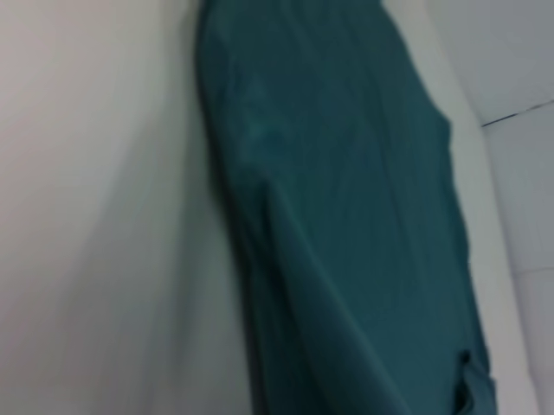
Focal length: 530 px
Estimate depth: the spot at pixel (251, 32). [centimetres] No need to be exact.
33 centimetres

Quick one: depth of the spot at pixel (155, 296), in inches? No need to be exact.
8 inches

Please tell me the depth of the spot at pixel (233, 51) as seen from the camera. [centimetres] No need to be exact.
30 centimetres

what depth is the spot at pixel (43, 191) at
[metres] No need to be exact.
0.17 metres

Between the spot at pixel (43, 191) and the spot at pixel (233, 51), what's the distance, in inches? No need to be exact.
6 inches

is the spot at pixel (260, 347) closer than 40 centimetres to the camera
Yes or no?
Yes

